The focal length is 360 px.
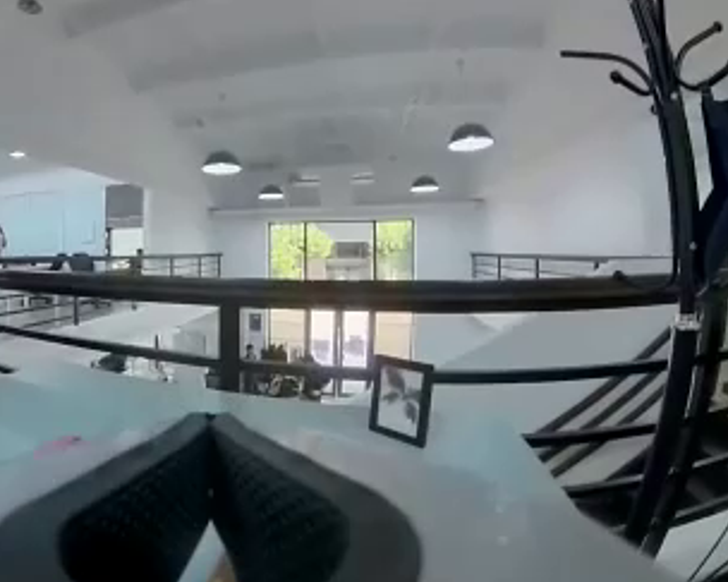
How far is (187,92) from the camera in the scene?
167.84 inches

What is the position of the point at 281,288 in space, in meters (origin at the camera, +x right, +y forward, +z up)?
(-0.203, 0.907, 0.004)

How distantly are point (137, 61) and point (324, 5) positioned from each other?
8.268 ft

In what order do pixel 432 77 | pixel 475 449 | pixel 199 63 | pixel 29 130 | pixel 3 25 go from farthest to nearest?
1. pixel 432 77
2. pixel 199 63
3. pixel 29 130
4. pixel 3 25
5. pixel 475 449

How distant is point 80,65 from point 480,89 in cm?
543.5

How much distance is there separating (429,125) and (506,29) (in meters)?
2.250

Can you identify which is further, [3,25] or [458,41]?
[458,41]

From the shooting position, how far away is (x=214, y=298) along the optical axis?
90.5 centimetres

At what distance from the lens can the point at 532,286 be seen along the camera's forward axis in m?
0.929

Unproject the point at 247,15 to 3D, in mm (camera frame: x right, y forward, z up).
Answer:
(-1019, 3113, 2972)

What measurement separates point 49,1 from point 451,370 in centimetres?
446.7

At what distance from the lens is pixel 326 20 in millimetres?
3433

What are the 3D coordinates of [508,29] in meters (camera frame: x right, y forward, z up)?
(1.918, 3.784, 2.853)

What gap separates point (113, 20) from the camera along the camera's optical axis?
2486 mm

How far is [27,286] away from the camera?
0.878 meters

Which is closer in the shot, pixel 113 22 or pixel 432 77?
pixel 113 22

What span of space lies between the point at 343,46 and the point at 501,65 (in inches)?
83.26

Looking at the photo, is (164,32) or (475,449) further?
(164,32)

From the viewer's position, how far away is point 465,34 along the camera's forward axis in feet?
12.680

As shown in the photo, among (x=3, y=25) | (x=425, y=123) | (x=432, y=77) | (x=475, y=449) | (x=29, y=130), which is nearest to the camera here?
(x=475, y=449)

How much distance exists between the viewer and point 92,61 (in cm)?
294.5

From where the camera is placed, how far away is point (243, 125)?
537.6 cm

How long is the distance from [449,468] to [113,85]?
5.243m
